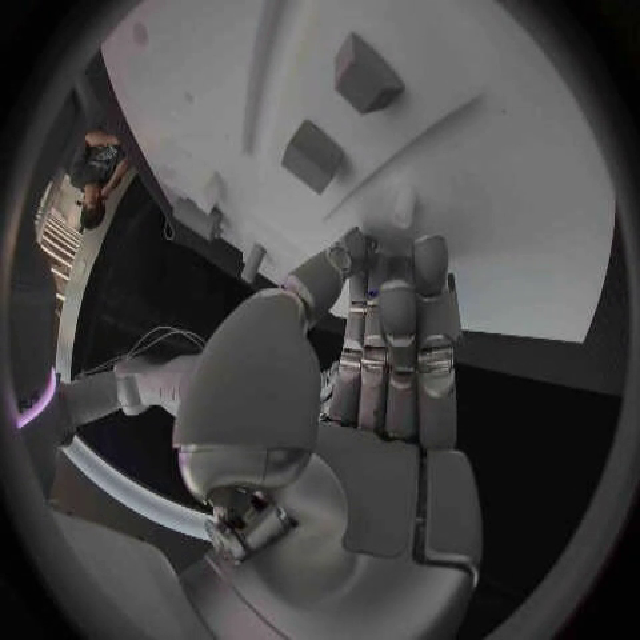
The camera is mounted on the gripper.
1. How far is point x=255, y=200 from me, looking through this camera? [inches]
5.7 inches
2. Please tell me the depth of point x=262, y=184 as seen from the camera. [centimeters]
12.0 centimeters
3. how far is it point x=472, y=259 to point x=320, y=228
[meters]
0.113 meters
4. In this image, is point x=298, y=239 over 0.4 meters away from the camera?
no
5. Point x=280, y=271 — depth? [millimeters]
244 millimeters
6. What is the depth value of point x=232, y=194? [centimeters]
14.6 centimeters
